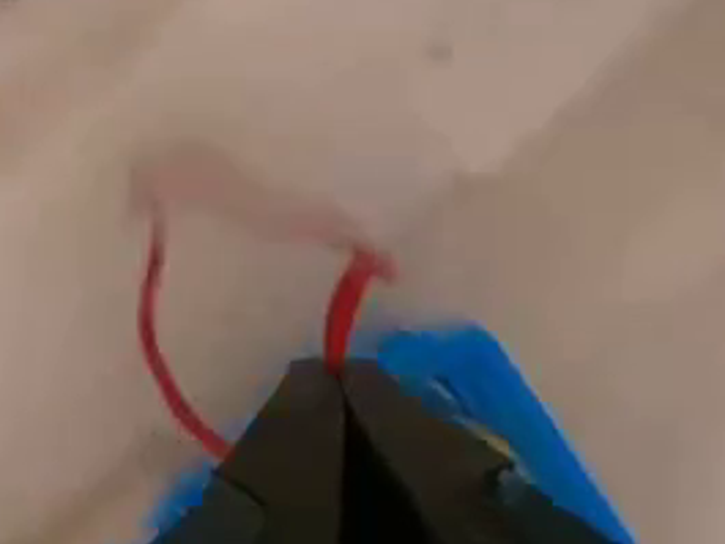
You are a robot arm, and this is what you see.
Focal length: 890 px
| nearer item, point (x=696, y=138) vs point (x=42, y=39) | Point (x=42, y=39) |
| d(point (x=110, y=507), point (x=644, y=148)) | 19 centimeters |
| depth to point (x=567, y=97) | 26 centimeters |
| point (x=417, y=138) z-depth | 25 centimeters |
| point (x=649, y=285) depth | 28 centimeters |
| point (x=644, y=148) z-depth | 27 centimeters |
